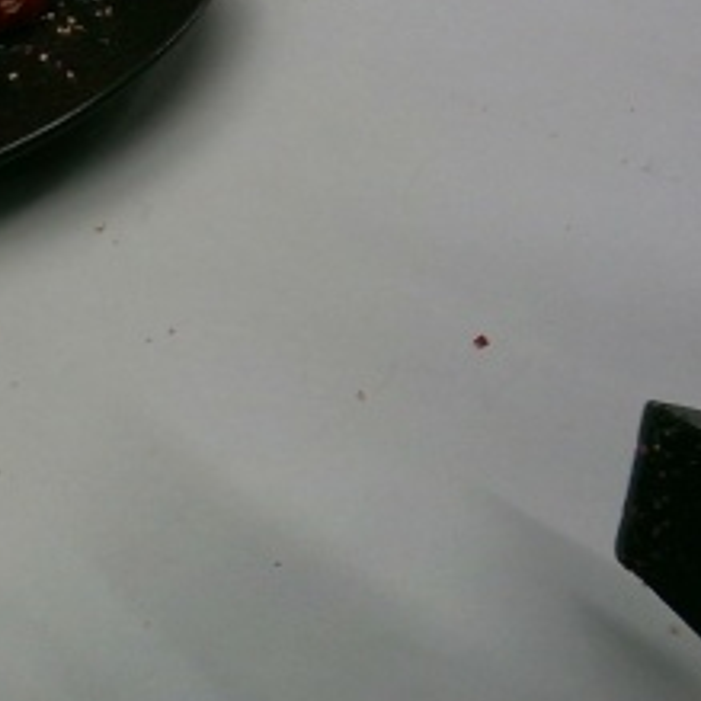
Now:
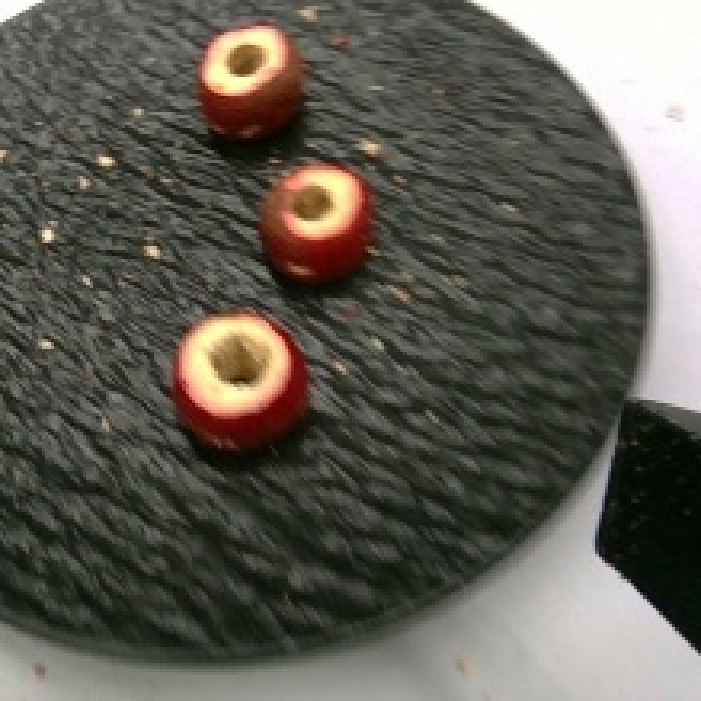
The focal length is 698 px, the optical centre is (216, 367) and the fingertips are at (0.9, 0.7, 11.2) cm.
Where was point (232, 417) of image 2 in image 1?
out of view
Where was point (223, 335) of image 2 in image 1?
out of view
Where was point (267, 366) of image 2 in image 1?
out of view
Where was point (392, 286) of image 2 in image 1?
[61, 29]
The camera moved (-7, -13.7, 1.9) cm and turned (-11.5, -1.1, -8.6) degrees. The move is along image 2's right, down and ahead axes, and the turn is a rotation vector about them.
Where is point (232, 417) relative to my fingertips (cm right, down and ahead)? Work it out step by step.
Match in image 1: out of view, so can't triangulate
Depth by eye: about 14.8 cm
Right of the camera = (x - centre x) * depth / focal length = (232 - 216) * 14.8 / 698 = 0.3 cm
Down from the camera = (y - centre y) * depth / focal length = (417 - 367) * 14.8 / 698 = 1.1 cm
From the fingertips = (right, down, depth) - fingertips = (0.3, 1.1, 14.8) - (0.9, 0.7, 11.2) = (-0.6, 0.4, 3.6) cm
Between the fingers? no
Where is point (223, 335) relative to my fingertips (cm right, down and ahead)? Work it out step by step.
Match in image 1: out of view, so can't triangulate
Depth by eye: about 15.6 cm
Right of the camera = (x - centre x) * depth / focal length = (223 - 216) * 15.6 / 698 = 0.2 cm
Down from the camera = (y - centre y) * depth / focal length = (335 - 367) * 15.6 / 698 = -0.7 cm
From the fingertips = (right, down, depth) - fingertips = (0.2, -0.7, 15.6) - (0.9, 0.7, 11.2) = (-0.7, -1.4, 4.4) cm
Between the fingers? no
